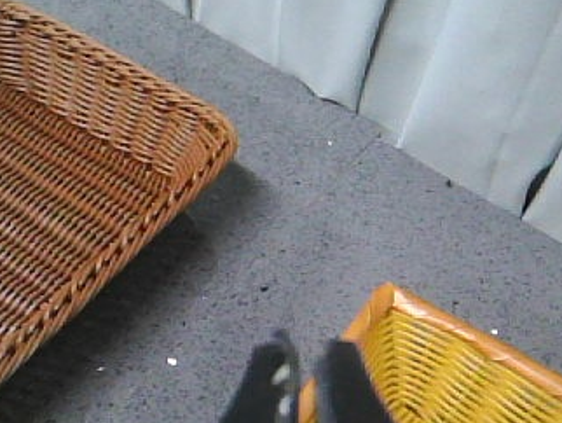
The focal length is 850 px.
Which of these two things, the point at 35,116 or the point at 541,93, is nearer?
the point at 541,93

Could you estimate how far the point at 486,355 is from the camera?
1.628ft

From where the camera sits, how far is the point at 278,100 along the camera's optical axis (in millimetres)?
713

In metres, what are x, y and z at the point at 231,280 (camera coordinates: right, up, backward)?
(-0.034, -0.047, -0.585)

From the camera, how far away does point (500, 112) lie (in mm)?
594

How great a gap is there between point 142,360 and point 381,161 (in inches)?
10.20

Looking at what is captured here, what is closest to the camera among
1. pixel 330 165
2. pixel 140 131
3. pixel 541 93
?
pixel 541 93

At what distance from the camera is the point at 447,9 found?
0.585 metres

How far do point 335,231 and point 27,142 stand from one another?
0.764 feet

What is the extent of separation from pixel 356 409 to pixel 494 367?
42.5 centimetres

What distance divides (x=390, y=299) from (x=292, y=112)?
0.243 m

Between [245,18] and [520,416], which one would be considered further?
[245,18]

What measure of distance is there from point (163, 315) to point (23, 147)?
6.59 inches

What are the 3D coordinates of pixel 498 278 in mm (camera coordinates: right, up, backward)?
(158, -49, -622)

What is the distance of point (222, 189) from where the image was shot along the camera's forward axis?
25.09 inches

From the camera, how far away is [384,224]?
0.639 meters

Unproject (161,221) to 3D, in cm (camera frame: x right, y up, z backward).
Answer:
(-7.3, -0.6, -52.1)

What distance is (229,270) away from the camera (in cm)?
59.0

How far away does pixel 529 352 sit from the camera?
58.2 cm

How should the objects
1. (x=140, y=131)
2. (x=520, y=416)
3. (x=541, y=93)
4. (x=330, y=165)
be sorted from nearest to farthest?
1. (x=520, y=416)
2. (x=541, y=93)
3. (x=140, y=131)
4. (x=330, y=165)

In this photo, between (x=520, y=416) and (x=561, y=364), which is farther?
(x=561, y=364)

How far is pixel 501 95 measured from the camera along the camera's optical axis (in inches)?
22.94

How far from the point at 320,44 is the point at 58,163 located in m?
0.228
